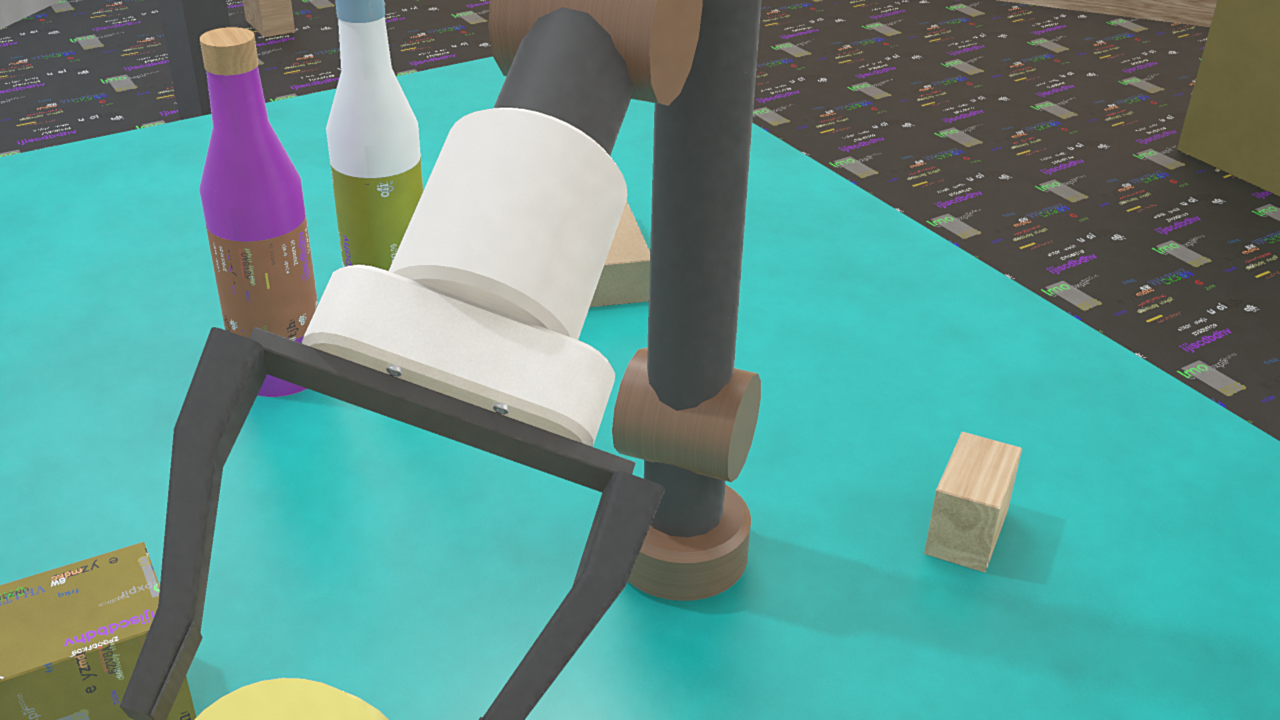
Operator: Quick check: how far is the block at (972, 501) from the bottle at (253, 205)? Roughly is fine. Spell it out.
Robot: forty-five centimetres
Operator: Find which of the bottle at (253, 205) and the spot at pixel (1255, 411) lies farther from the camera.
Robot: the spot at pixel (1255, 411)
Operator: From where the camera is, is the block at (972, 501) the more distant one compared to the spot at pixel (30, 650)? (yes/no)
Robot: yes
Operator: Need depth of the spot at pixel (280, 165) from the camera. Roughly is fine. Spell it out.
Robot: seventy-nine centimetres
